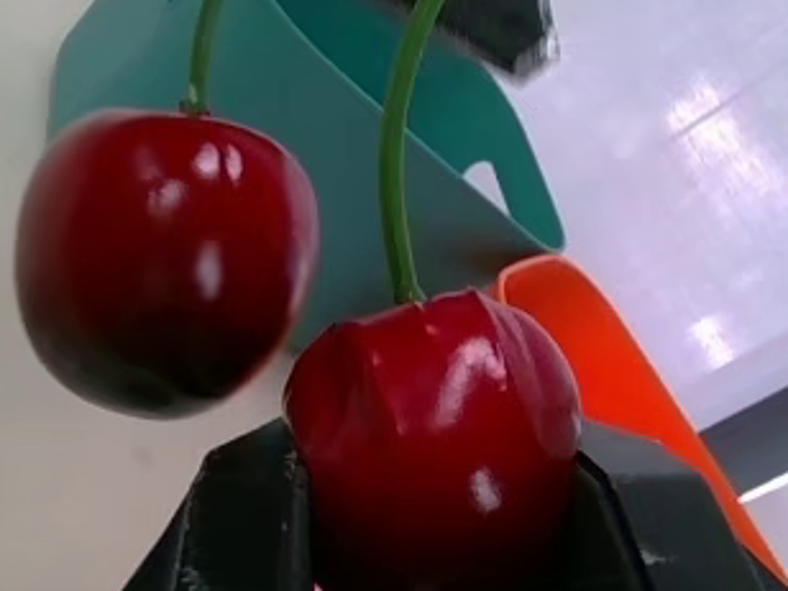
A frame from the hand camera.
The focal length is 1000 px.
Would you mind estimating how wide the shiny red cherry located at (170,236) is in centimeters?
Answer:
2.9 centimetres.
Guess how far the shiny red cherry located at (170,236) is from the lens. (Unit: centimeters)
Answer:
8.9 centimetres.
